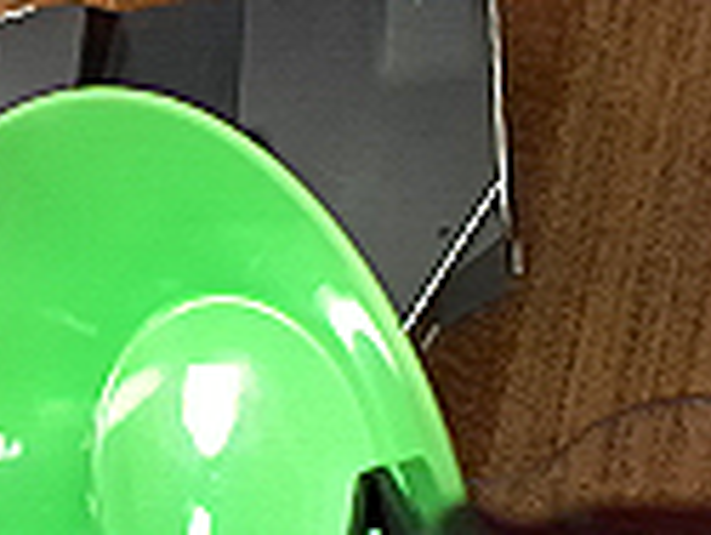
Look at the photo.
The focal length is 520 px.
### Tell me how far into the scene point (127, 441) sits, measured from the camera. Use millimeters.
178

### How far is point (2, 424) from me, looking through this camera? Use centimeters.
17.8

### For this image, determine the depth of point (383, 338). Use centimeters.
12.4

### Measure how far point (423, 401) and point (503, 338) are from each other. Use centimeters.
57.8

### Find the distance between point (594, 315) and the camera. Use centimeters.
64.3

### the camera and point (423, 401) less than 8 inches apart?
yes

